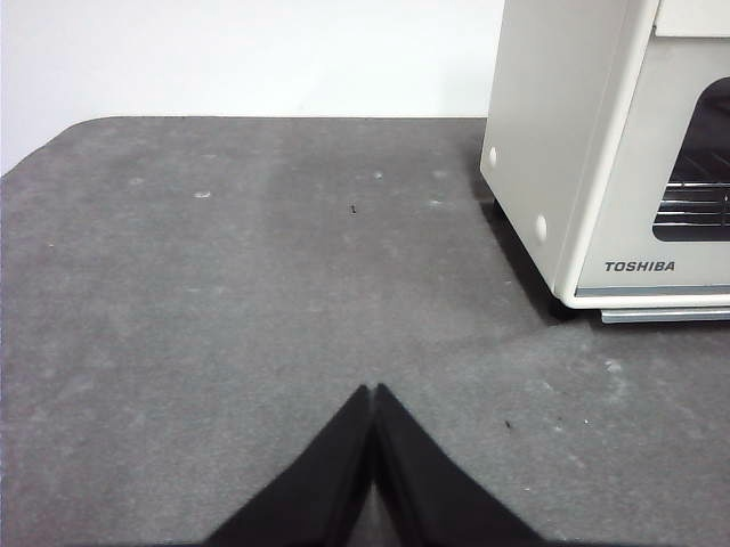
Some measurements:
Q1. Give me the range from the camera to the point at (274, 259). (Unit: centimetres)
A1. Roughly 40 cm

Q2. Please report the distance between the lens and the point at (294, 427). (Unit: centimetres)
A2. Roughly 26 cm

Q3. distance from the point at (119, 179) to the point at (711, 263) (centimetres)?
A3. Roughly 50 cm

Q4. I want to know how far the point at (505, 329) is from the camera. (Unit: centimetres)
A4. Roughly 33 cm

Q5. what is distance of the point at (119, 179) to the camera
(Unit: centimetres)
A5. Roughly 52 cm

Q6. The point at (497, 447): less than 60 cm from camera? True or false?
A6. True

